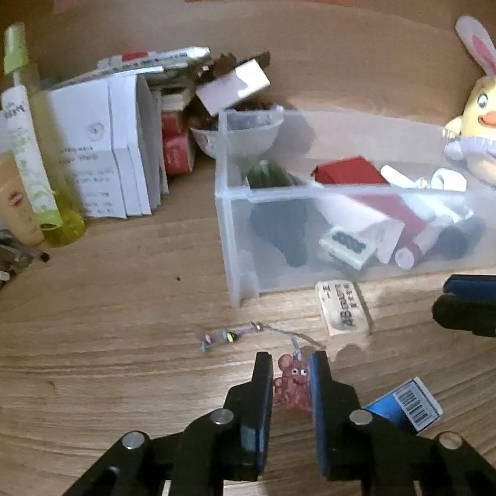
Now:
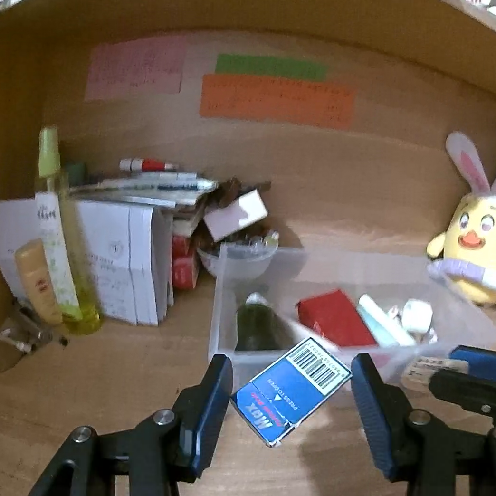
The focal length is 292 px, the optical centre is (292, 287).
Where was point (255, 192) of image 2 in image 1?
[253, 62]
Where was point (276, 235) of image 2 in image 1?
[281, 108]
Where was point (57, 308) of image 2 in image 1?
[35, 221]
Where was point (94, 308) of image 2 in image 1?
[77, 214]
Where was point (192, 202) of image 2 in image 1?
[182, 66]
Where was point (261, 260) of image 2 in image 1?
[266, 131]
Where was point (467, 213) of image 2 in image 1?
[485, 93]
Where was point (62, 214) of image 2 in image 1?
[32, 109]
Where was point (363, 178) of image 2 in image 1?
[371, 54]
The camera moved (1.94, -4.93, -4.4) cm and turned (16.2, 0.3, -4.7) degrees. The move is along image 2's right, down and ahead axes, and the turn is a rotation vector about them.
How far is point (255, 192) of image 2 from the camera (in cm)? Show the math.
Same point in image 1: (253, 62)
Lens distortion: too large to triangulate
Depth: about 33.6 cm
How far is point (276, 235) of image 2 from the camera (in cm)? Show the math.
Same point in image 1: (281, 108)
Lens distortion: too large to triangulate
Depth: about 38.3 cm
